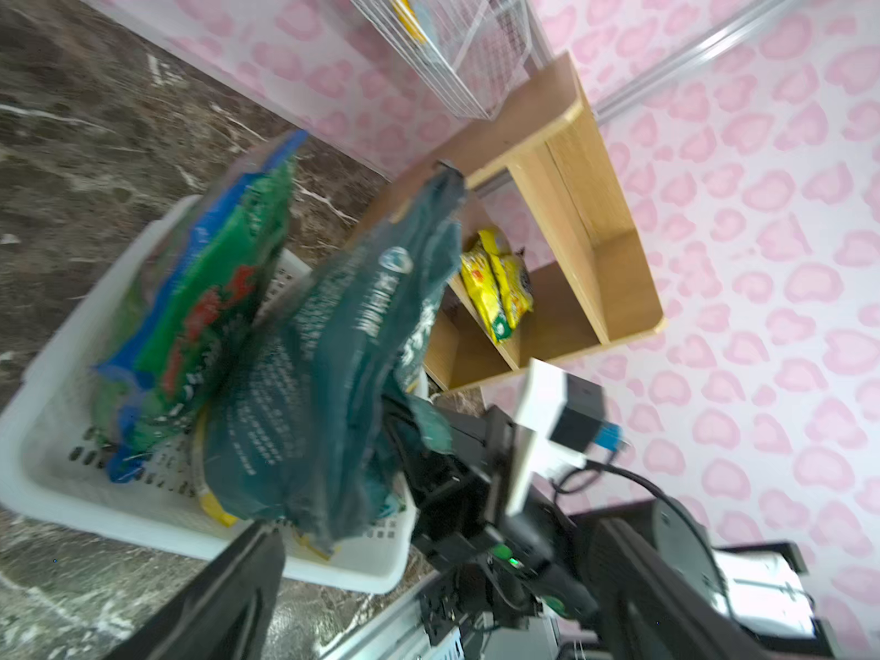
* **lateral move to align with the glossy green fertilizer bag at column 301, row 372:** left: 7.8 centimetres
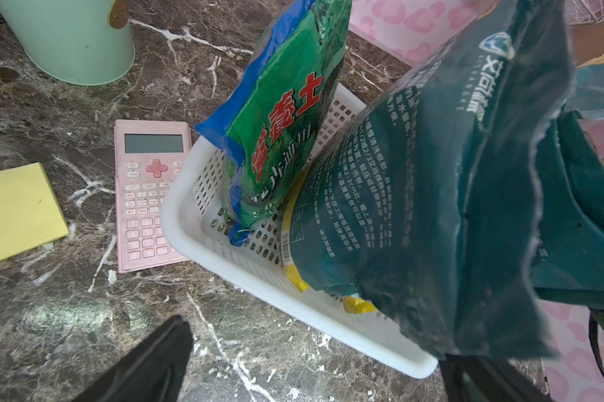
* **lateral move to align with the glossy green fertilizer bag at column 265, row 124:** left: 2.9 centimetres
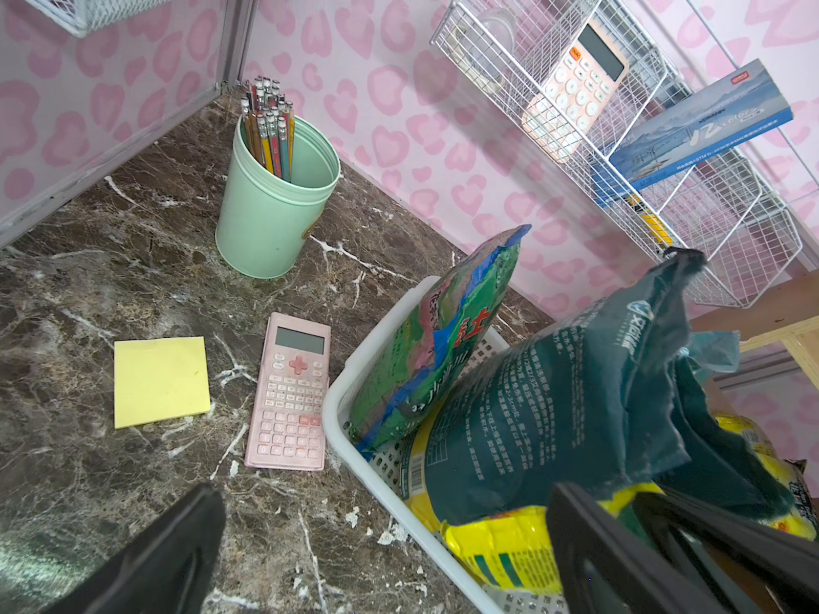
* **lateral move to align with the white basket at column 350, row 376:** left: 3.3 centimetres
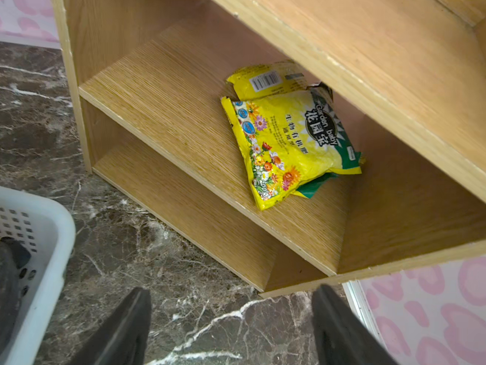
* **lateral move to align with the yellow fertilizer bag at column 288, row 132:** right: 6.1 centimetres
